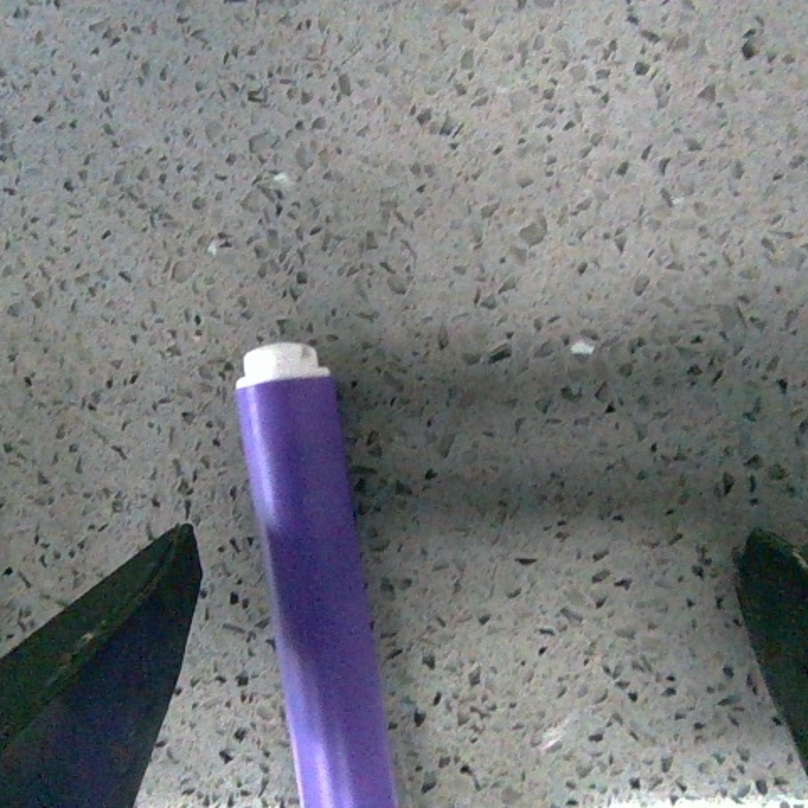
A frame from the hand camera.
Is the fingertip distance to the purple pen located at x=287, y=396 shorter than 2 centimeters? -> No.
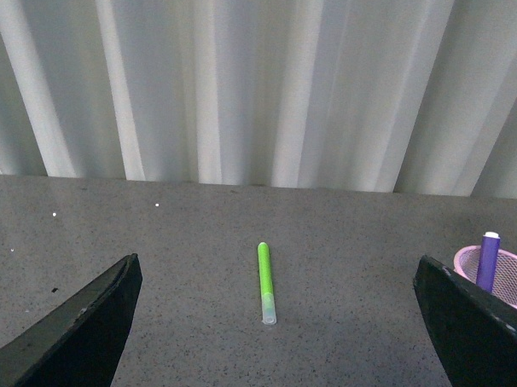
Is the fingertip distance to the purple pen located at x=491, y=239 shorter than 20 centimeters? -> No.
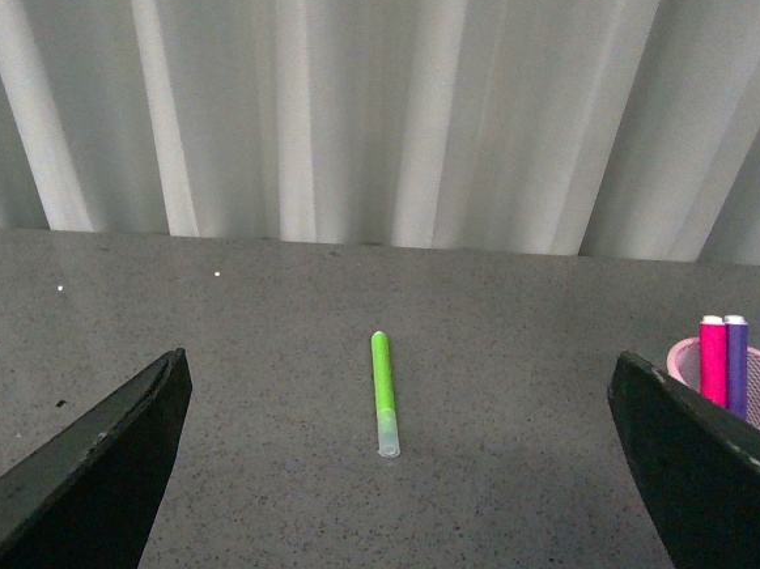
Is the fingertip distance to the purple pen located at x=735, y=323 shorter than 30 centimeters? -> No.
